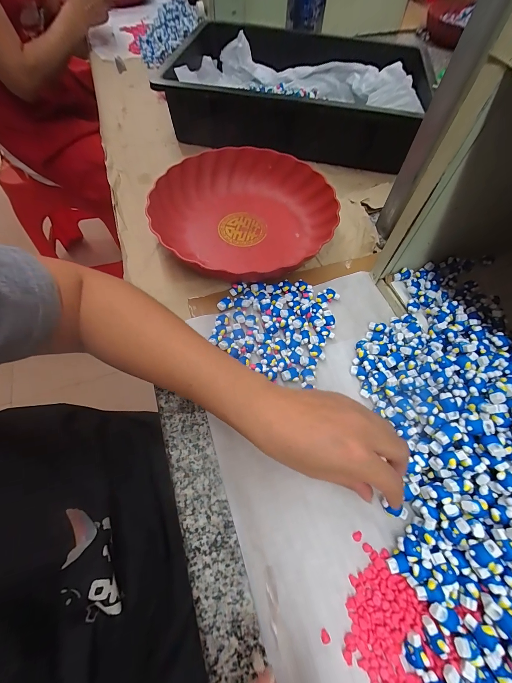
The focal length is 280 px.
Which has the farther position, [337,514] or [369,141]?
[369,141]

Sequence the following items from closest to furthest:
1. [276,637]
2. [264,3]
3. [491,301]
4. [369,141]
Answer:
[276,637] < [491,301] < [369,141] < [264,3]

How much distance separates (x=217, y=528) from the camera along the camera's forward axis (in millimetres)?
241

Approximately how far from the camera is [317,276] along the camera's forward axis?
0.380m

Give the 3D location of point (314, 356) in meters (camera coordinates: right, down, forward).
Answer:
(0.063, 0.016, 0.304)

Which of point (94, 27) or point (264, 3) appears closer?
point (264, 3)

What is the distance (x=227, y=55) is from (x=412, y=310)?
2.051 feet

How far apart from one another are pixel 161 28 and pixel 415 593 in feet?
3.553

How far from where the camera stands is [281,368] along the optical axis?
290 mm

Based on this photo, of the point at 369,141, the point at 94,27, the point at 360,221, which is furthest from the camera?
the point at 94,27

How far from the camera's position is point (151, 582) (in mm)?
275

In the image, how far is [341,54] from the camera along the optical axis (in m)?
0.534

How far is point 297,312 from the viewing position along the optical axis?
0.331 metres

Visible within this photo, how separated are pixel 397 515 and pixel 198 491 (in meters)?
0.171

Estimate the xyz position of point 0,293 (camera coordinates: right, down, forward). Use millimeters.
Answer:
(-166, -31, 183)

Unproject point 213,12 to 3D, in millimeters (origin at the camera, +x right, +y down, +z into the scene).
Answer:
(-88, -678, 581)

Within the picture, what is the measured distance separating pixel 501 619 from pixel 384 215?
16.58 inches

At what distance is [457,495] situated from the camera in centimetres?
22.1

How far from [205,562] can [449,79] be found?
0.480 m

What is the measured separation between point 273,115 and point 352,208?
0.624ft

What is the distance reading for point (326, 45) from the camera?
54.2 cm

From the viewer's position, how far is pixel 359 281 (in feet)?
1.202

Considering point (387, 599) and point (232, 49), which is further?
point (232, 49)
